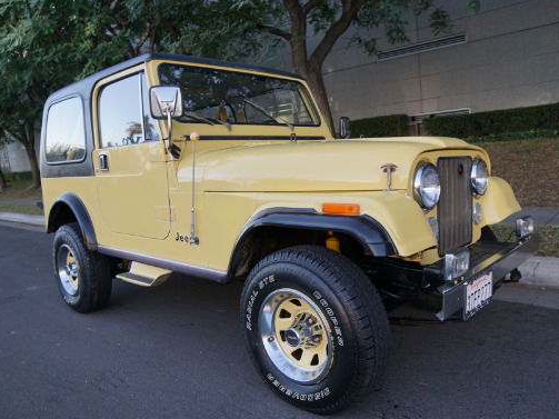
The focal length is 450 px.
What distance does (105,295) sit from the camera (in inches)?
167

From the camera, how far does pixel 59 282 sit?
4.60 m

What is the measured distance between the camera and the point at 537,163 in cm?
851

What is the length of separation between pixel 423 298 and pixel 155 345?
2.17 m

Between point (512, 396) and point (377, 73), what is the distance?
13780 mm

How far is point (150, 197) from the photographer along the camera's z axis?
3.35 meters

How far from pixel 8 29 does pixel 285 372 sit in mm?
9130

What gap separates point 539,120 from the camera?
10665mm

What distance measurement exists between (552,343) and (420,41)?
12634 millimetres

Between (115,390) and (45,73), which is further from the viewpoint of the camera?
(45,73)

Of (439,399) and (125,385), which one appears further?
(125,385)

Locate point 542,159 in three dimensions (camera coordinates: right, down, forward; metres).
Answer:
(5.09, -0.97, 8.62)

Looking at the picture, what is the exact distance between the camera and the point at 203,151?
10.5 feet

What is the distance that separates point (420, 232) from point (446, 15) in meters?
11.5

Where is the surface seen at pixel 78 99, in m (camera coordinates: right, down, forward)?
(-1.81, -0.99, 4.16)

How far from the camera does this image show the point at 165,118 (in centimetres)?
289

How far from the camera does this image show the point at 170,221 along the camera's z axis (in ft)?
10.6

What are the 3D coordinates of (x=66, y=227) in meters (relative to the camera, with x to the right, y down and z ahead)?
(-2.03, 0.17, 4.37)

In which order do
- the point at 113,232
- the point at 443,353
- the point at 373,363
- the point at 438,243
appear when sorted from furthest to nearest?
the point at 113,232, the point at 443,353, the point at 438,243, the point at 373,363

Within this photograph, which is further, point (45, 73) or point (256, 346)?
point (45, 73)

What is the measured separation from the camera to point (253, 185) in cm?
269

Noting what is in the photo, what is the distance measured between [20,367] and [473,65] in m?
13.3

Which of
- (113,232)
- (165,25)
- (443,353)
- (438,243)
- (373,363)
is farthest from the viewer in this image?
(165,25)
